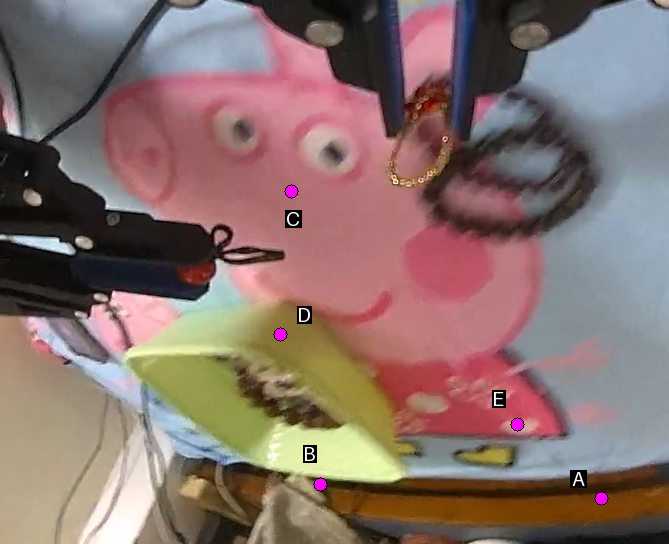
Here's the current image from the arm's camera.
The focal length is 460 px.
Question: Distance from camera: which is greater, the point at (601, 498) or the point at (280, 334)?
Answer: the point at (601, 498)

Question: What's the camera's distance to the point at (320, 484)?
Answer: approx. 53.3 centimeters

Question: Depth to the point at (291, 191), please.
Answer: approx. 21.4 centimeters

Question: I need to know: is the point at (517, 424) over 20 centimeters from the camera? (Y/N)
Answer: Y

